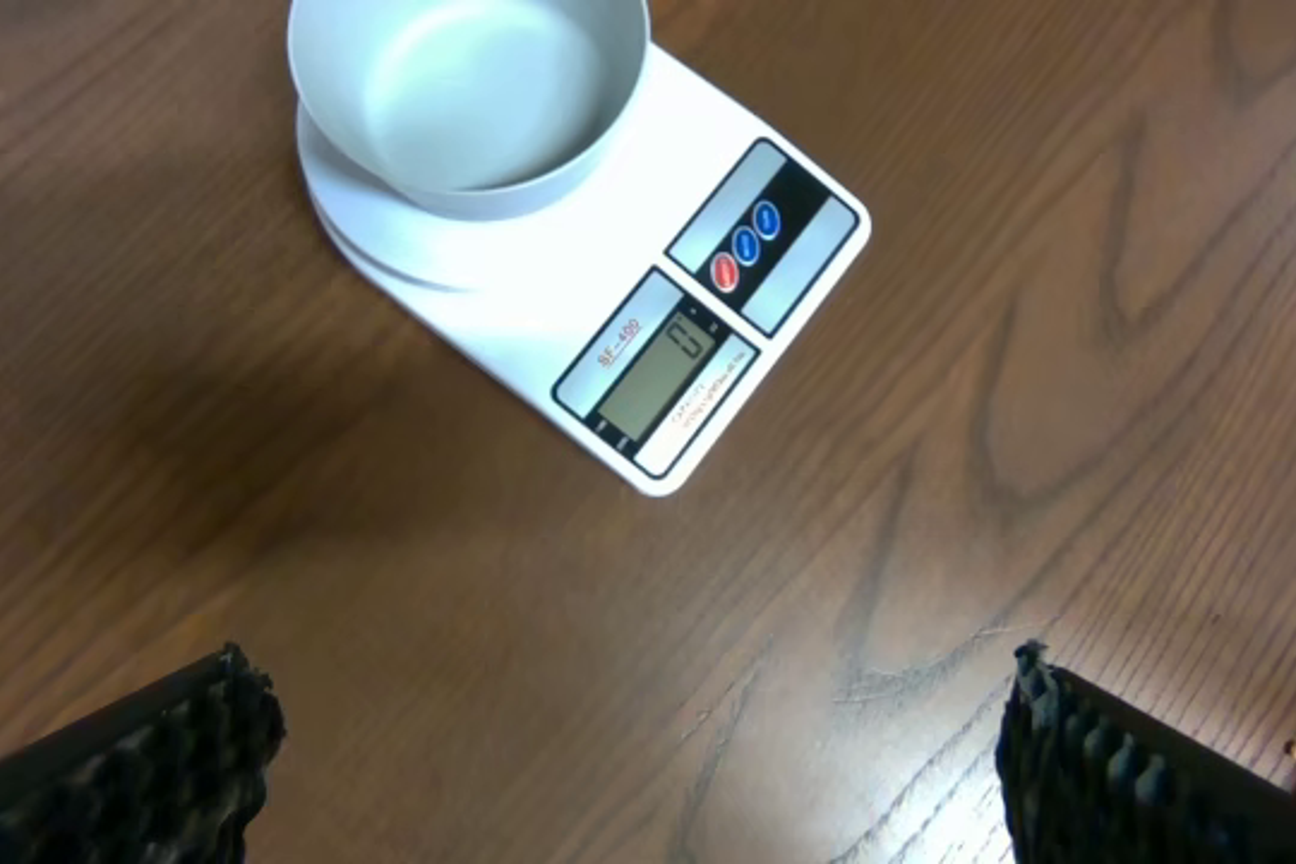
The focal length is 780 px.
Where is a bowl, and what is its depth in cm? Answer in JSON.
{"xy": [471, 90], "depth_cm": 29.4}
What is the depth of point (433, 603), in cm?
30.4
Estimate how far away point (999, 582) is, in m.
0.317
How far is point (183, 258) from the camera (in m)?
0.325
